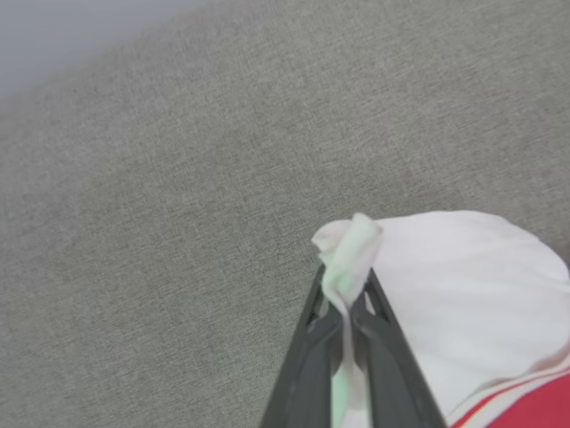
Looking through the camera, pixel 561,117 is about 0.172 metres away.
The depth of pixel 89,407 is 0.206 metres.
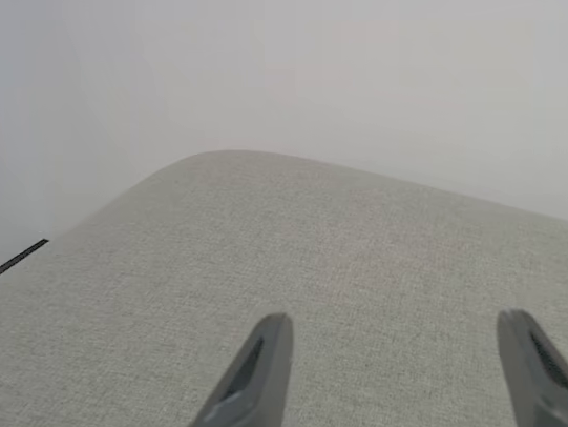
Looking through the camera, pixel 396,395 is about 0.246 metres away.
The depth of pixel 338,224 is 0.391 metres.
